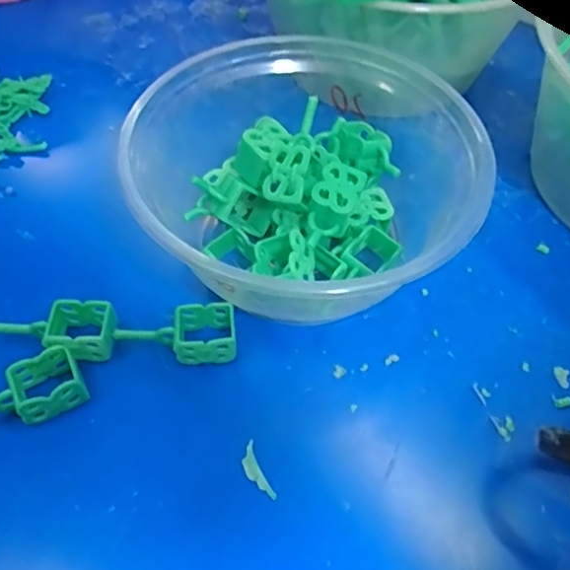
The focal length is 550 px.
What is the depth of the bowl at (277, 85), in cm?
23.5
